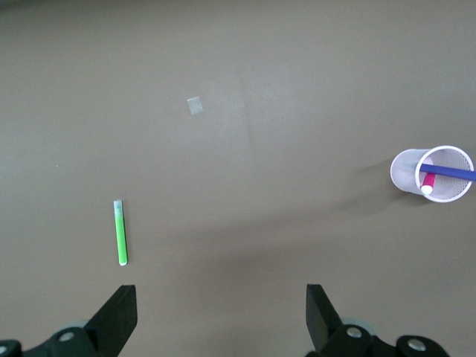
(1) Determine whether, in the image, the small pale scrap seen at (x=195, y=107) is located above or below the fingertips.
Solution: The small pale scrap seen at (x=195, y=107) appears above the fingertips in the image.
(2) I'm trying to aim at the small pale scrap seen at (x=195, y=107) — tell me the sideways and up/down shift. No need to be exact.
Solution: The offset is 7 centimetres left and 17 centimetres up.
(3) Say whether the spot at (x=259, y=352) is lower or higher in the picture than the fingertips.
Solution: In the picture, the spot at (x=259, y=352) appears lower than the fingertips.
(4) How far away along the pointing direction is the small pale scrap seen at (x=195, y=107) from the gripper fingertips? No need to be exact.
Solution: Still 39 centimetres.
